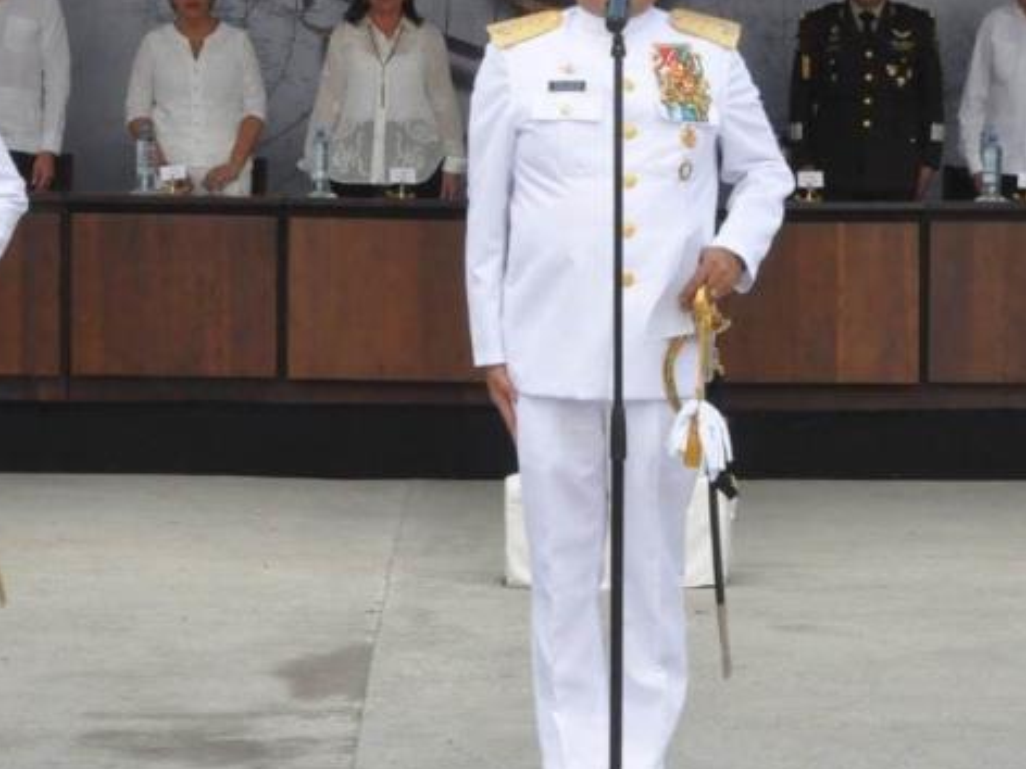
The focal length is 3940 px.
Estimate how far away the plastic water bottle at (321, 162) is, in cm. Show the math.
Edge pixels: (316, 127), (321, 197)
Real size ≈ 25.4 cm
Apparent size = √((321 − 316)² + (197 − 127)²) = 70 px
Depth = focal length × real size ÷ apparent size = 3940 × 25.4 ÷ 70 = 1429.7 cm
